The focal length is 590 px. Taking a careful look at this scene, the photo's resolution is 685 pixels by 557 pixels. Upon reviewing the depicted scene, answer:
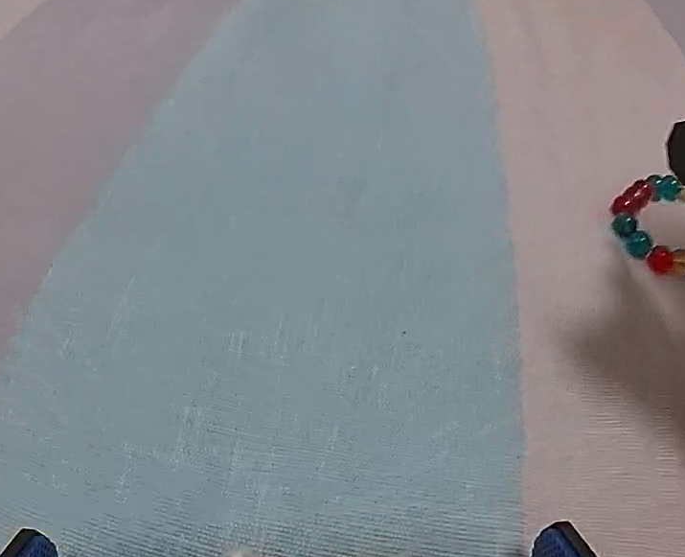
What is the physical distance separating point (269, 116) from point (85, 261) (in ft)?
0.323

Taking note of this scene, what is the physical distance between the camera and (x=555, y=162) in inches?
9.07

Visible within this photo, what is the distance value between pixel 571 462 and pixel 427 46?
223 millimetres

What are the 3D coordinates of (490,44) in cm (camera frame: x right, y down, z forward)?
(8.1, -12.9, 29.8)

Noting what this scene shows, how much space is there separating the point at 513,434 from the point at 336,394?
4.8 centimetres

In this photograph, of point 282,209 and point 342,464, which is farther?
point 282,209

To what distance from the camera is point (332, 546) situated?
12.4 cm

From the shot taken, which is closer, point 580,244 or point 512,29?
point 580,244

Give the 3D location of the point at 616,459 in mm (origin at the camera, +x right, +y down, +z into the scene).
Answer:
(76, 46, 143)

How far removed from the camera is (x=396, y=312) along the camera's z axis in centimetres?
17.1

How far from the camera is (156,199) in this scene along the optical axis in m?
0.199

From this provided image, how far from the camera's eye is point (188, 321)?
16.5 centimetres

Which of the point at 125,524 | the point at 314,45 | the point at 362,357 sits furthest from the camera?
the point at 314,45

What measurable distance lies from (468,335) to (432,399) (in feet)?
0.082

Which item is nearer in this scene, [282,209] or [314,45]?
[282,209]

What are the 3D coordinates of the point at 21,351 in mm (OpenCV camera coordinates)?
(-94, 19, 154)

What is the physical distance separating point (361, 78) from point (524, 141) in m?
0.078

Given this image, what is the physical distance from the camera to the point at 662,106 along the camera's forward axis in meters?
0.280

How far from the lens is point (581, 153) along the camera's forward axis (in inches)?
9.34

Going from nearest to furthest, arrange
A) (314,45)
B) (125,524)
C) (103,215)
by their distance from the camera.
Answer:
(125,524), (103,215), (314,45)

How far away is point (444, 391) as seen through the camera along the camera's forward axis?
154mm

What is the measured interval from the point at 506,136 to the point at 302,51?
0.354ft

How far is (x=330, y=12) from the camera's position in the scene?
0.310 metres
